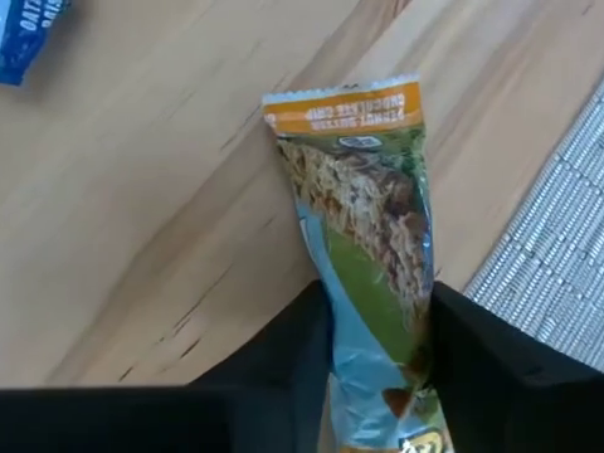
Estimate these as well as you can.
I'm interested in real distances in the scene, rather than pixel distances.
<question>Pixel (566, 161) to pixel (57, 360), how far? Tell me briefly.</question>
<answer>~0.138 m</answer>
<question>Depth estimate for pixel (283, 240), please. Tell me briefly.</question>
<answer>0.101 m.</answer>
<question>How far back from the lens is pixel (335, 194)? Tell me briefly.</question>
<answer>0.090 m.</answer>
